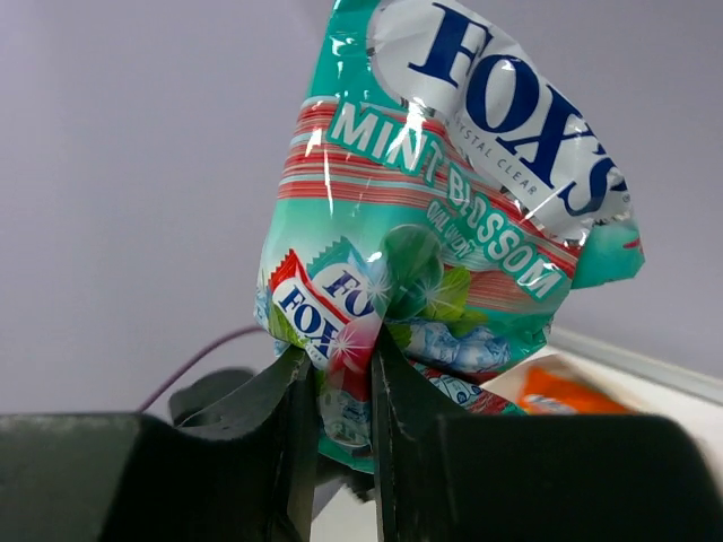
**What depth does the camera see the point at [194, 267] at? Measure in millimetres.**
627

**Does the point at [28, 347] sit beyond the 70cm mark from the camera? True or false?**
False.

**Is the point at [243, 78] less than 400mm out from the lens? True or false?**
False.

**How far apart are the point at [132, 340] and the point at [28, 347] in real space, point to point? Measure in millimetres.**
114

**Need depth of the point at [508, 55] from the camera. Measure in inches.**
4.7

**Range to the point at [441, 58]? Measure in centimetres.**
11.3

